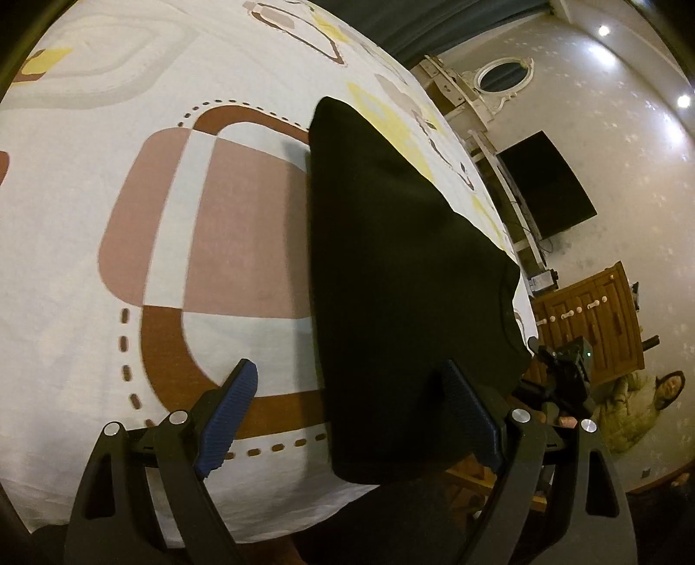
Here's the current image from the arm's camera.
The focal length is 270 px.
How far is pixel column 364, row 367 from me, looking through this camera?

12.0 cm

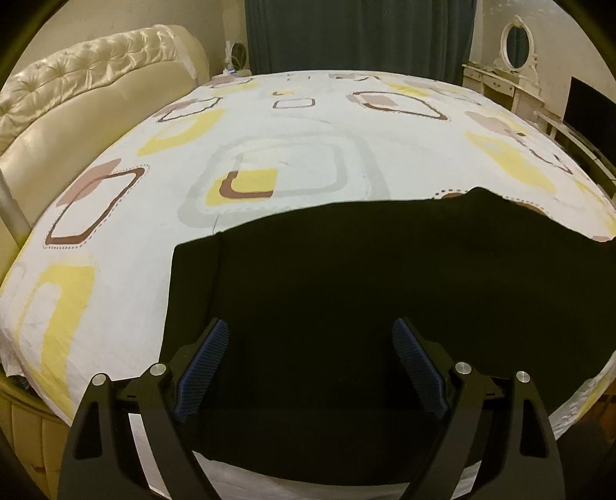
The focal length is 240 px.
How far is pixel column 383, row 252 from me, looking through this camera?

16.1 cm

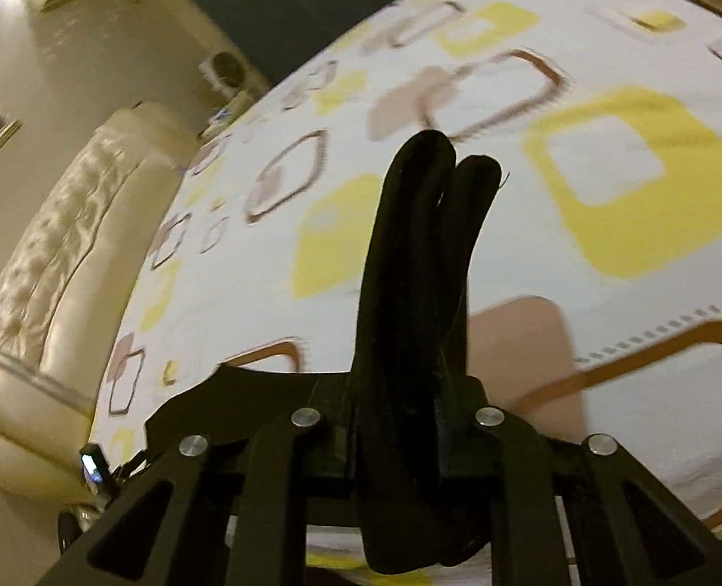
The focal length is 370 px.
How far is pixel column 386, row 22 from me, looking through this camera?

107.5 cm

